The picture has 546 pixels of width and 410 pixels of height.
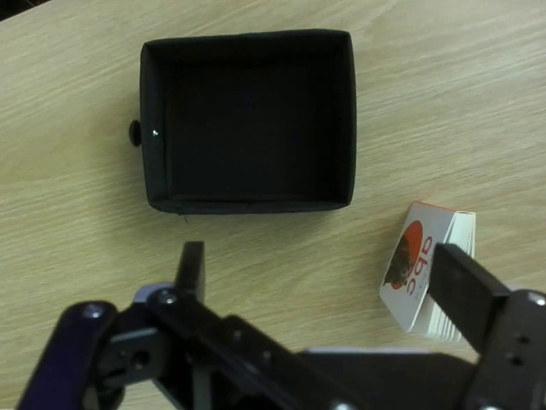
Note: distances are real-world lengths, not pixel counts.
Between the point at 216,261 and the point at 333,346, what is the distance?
0.14 metres

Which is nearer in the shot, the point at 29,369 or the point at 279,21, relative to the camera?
the point at 279,21

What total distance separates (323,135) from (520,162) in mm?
171

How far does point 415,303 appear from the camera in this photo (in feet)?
0.98

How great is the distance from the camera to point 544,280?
38.8 cm

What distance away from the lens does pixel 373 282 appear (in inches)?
15.59

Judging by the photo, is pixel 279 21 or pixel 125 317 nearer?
pixel 125 317

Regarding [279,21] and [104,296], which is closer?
[279,21]

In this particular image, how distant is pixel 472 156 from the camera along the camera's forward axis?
15.04 inches

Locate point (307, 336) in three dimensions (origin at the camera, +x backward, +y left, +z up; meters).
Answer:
(-0.405, -0.033, -0.127)

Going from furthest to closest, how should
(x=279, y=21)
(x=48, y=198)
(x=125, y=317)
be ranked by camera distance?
1. (x=48, y=198)
2. (x=279, y=21)
3. (x=125, y=317)

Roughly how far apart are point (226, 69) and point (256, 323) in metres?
0.24

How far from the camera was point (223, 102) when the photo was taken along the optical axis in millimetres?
388

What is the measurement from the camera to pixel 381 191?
388 millimetres

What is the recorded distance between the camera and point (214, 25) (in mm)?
387

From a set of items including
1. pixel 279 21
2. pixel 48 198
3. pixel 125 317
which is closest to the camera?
pixel 125 317

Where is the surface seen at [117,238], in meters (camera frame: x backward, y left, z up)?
(-0.408, 0.156, -0.034)

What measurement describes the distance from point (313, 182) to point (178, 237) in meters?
0.14

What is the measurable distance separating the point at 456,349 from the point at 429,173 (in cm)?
16.5

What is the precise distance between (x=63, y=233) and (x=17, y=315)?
104 mm

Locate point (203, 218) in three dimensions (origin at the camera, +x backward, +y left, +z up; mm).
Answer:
(-401, 67, -14)

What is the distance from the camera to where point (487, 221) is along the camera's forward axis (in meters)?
0.39

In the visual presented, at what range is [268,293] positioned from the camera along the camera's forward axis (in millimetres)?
403
